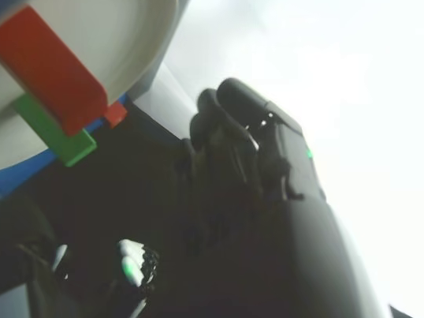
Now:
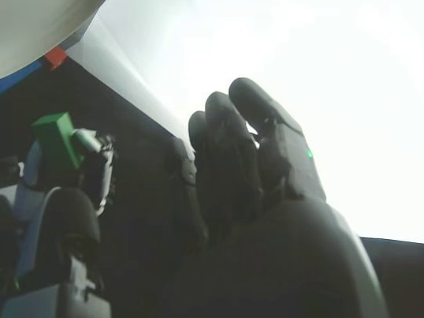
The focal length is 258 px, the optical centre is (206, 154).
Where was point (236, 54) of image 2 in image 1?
[333, 104]
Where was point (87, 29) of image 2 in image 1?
[156, 77]
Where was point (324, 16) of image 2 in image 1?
out of view
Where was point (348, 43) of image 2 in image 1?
out of view
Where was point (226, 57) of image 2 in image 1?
[318, 108]
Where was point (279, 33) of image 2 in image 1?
[406, 77]
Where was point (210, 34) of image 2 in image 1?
[297, 79]
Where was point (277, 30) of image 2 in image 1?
[402, 73]
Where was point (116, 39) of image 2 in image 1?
[183, 87]
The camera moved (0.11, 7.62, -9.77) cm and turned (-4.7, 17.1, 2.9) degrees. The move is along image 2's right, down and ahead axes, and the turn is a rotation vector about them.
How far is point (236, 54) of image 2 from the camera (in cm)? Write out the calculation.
Same point in image 1: (333, 104)
Lens distortion: small
Corrected for the turn = (333, 104) rotated by (4.7, -17.1, -2.9) degrees = (246, 83)
Disparity in y = 83 - 54 = 29 px
Pixels from centre = 83 - 154 = -71 px
Depth = (focal length · move down - pixels from centre · move ahead) / disparity = (258 · 7.62 - (-71) · (-9.77)) / 29 = (1965.96 - 693.67) / 29 = 1272.29 / 29 = 43.9 cm
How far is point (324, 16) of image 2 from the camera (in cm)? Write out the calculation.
Same point in image 1: out of view, so can't triangulate
Depth ≈ 35.7 cm
